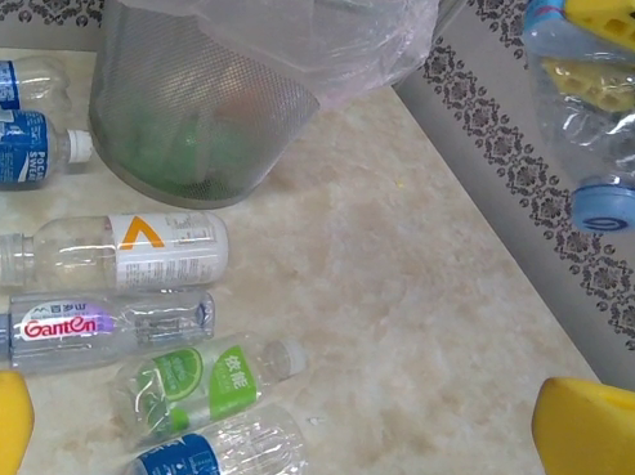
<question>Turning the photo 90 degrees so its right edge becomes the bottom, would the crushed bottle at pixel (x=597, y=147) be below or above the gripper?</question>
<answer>below</answer>
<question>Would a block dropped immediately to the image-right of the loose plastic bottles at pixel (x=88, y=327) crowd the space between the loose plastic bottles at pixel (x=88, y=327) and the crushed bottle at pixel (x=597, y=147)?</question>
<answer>yes</answer>
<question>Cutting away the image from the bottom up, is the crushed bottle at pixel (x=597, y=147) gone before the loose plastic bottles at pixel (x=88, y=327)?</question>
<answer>no</answer>
